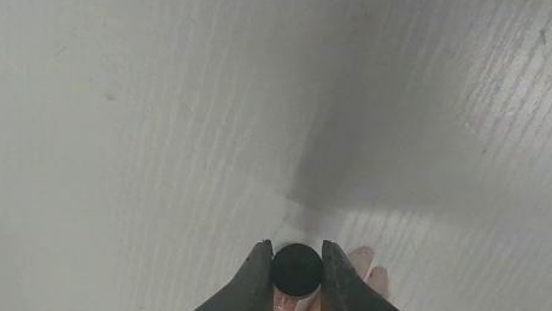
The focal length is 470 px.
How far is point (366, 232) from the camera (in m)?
0.17
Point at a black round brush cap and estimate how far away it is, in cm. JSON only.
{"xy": [297, 264], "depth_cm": 13.5}
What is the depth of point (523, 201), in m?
0.15
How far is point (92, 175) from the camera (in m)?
0.19
